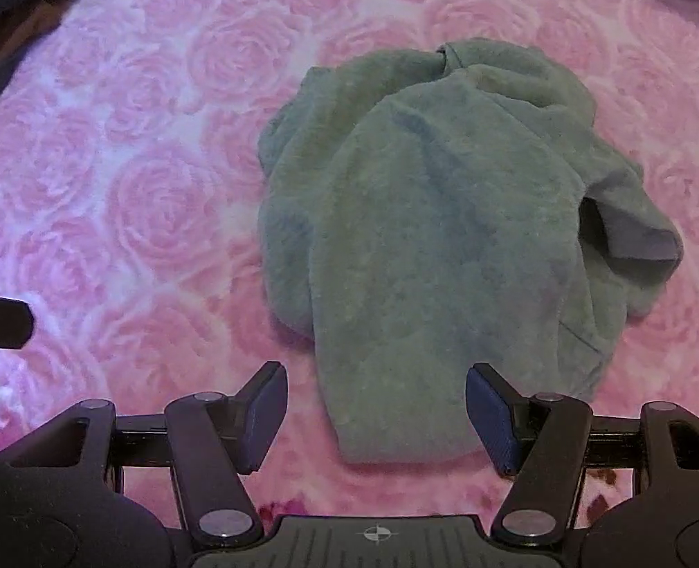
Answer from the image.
Prompt: From where this photo was taken, how far away is the spot at (380, 165)?
Response: 13.8 inches

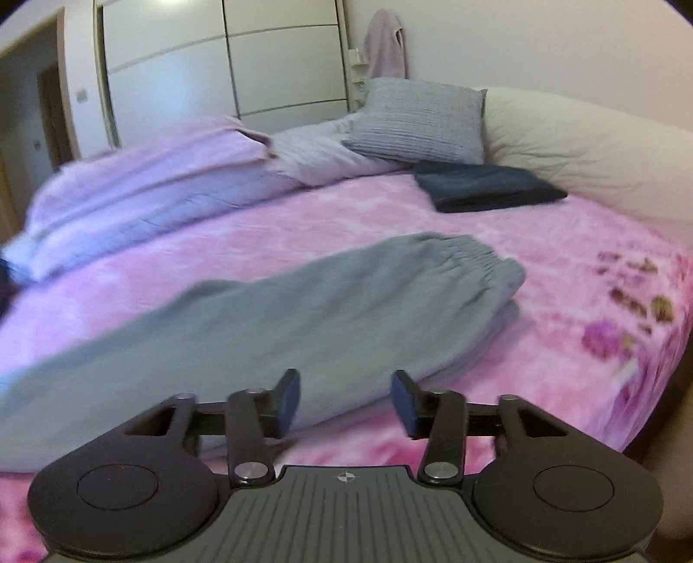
Prompt: From where this photo was taken, how far away is the spot at (105, 253)?
Response: 27.2 inches

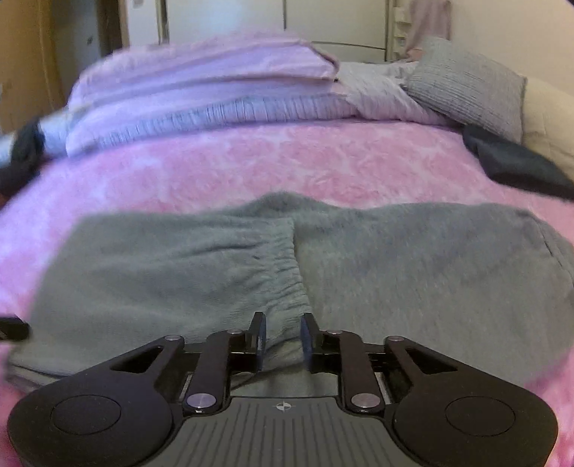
Prompt: From where this photo was taken, how far away is the spot at (324, 293)?
Response: 8.0 inches

